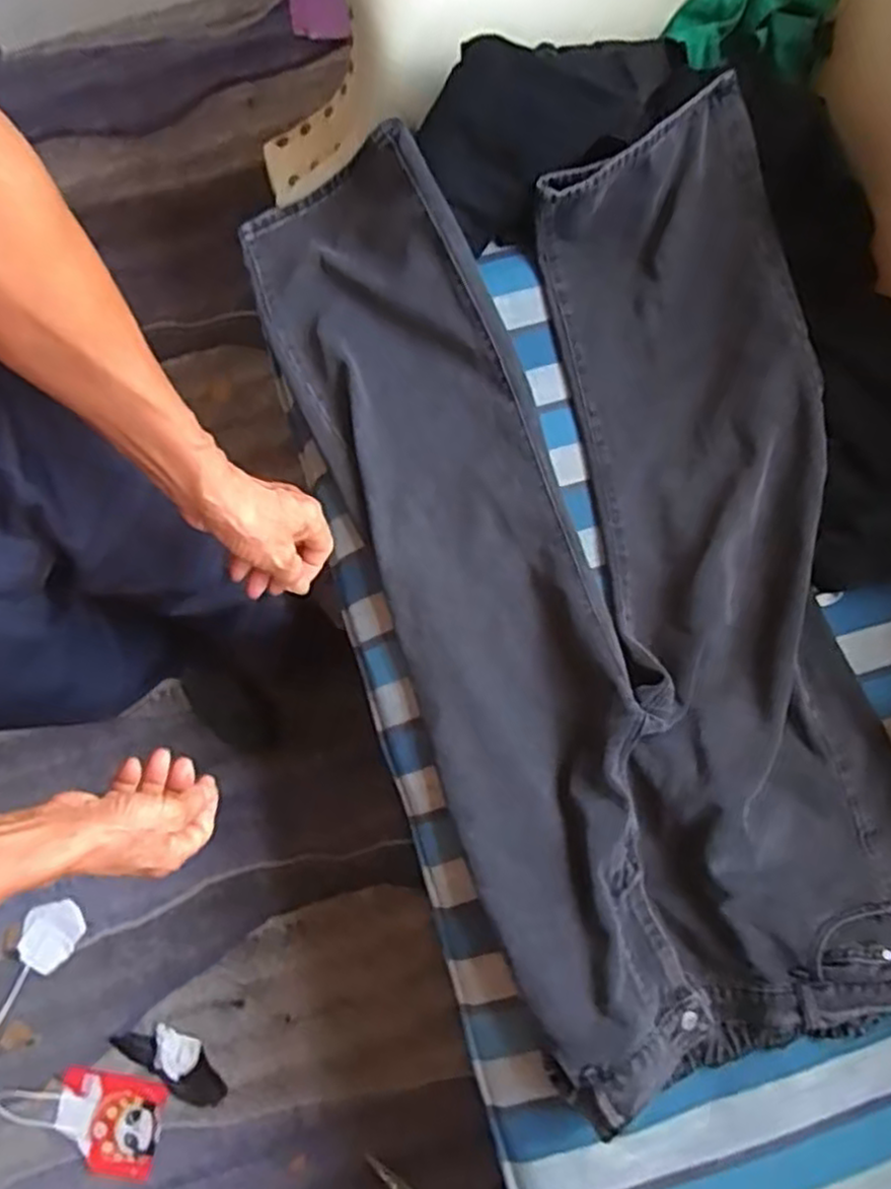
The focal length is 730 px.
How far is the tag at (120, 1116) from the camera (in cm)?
104.1
